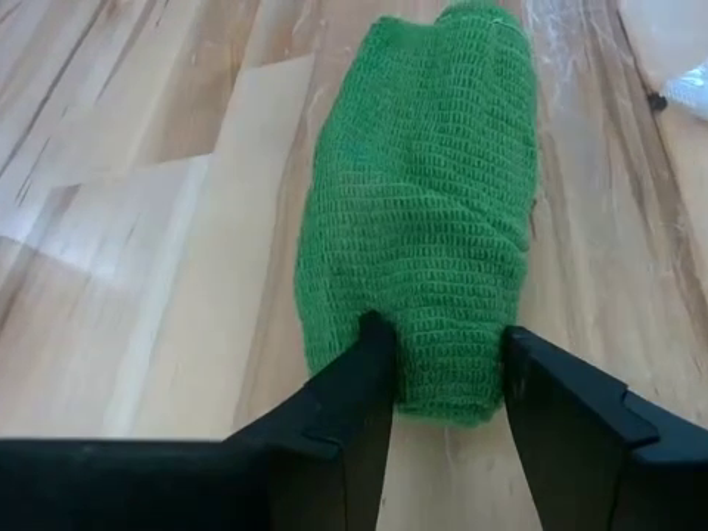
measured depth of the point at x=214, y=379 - 14cm
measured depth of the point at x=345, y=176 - 11cm
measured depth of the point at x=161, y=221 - 18cm
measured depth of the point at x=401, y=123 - 11cm
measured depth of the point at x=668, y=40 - 15cm
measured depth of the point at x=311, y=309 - 11cm
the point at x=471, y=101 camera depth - 11cm
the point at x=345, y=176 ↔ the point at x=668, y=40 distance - 13cm
